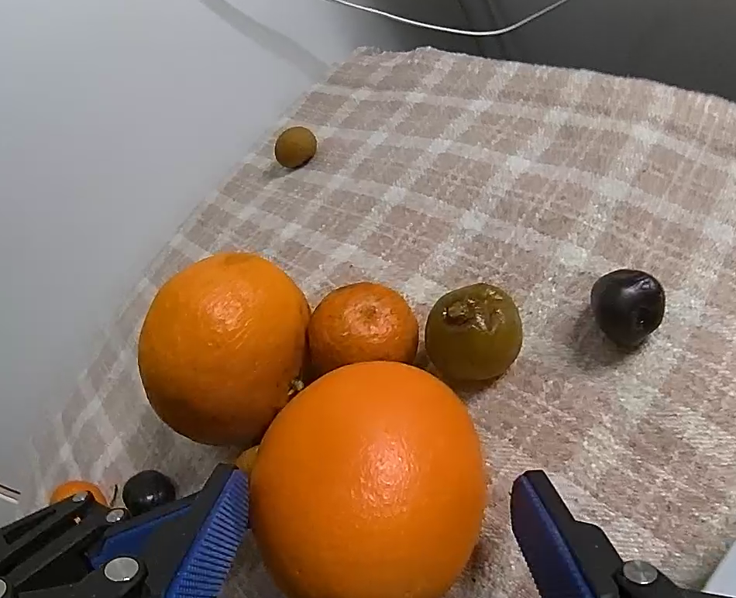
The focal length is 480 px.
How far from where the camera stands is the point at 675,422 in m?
0.119

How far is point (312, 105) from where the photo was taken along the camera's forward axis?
13.05 inches

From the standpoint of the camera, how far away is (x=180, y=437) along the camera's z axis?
210mm

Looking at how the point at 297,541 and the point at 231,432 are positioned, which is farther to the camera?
the point at 231,432

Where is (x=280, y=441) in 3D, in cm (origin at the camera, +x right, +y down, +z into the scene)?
(-2.3, 3.6, 11.8)

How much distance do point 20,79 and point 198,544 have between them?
300 mm

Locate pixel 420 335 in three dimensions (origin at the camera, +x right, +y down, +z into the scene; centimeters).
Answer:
(2.0, 1.4, 18.2)

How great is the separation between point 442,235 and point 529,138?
0.229 feet

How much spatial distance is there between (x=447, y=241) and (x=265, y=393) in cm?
10.0

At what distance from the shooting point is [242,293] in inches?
6.15

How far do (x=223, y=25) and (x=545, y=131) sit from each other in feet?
0.778

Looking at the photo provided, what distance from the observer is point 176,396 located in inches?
5.83

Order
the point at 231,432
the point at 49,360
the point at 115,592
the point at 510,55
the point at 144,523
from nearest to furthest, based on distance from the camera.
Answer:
the point at 115,592 < the point at 144,523 < the point at 231,432 < the point at 49,360 < the point at 510,55

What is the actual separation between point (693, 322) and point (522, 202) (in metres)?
0.089

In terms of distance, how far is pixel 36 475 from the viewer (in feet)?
0.854

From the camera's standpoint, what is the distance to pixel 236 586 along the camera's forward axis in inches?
5.99

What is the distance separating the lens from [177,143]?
31.0 centimetres

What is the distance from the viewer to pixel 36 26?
0.209 metres

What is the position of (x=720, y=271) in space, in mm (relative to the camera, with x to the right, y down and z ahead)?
(125, -14, 136)

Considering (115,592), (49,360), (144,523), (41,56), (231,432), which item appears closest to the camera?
(115,592)

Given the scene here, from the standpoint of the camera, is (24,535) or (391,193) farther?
(391,193)

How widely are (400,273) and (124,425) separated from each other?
17.3 cm

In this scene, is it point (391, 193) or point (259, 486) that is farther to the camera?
point (391, 193)
